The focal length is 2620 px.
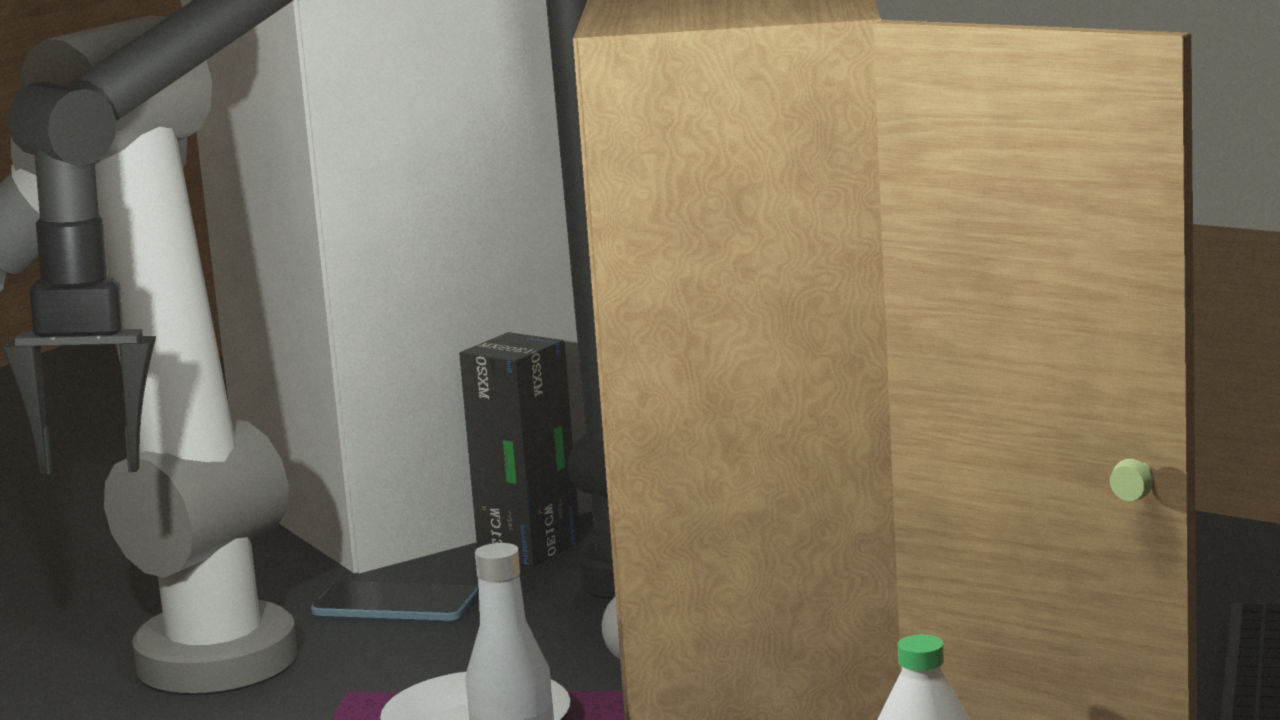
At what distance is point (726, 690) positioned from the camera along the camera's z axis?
189.8cm

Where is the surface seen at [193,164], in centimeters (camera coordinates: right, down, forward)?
(-92.4, -40.4, 541.4)

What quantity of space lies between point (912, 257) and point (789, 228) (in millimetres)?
87

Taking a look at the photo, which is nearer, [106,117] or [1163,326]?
[1163,326]

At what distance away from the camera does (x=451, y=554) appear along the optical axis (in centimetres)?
248.4

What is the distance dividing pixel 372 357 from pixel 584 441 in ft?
0.724

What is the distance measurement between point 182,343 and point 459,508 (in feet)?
1.396

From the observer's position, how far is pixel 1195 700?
1758 millimetres

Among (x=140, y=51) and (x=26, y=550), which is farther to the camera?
(x=26, y=550)

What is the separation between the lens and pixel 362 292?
239.3 cm

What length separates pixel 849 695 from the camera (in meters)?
1.896

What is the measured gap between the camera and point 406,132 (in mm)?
2381

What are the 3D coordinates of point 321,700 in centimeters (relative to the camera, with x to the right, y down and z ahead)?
(-26.5, 28.3, 217.4)

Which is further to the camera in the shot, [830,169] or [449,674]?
[449,674]

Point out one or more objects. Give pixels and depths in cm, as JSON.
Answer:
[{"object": "phone", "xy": [395, 601], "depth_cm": 235.5}]

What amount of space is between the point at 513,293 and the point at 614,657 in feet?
1.369

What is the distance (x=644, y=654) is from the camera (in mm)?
1893

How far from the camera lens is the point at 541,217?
2.473 metres
